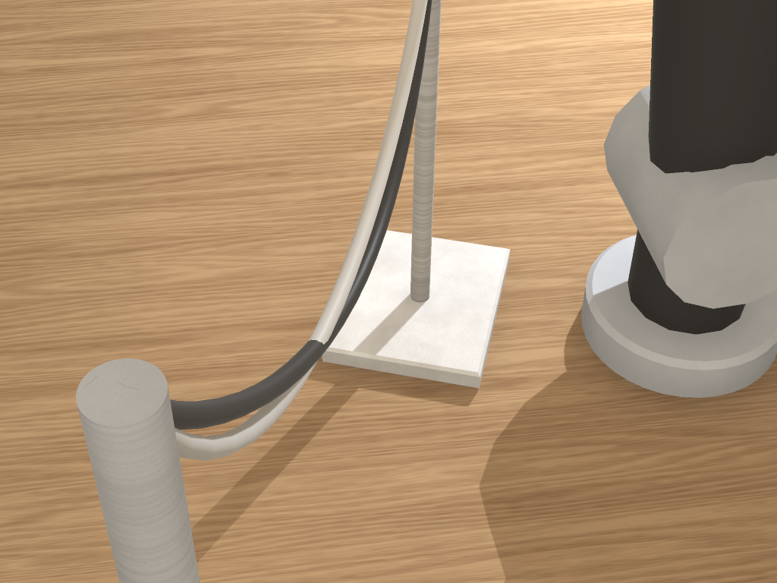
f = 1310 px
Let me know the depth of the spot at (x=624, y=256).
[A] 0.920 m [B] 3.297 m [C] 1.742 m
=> [A]
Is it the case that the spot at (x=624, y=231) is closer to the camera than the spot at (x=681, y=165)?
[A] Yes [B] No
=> [B]
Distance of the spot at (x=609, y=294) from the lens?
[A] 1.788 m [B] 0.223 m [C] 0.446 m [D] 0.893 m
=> [D]
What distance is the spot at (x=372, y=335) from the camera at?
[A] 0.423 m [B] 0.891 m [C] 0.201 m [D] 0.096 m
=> [B]
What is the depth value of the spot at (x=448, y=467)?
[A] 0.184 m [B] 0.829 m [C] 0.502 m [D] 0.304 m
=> [B]
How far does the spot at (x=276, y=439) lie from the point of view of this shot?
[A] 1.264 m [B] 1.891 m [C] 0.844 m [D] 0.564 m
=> [C]
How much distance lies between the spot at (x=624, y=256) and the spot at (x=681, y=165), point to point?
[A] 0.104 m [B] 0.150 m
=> [B]
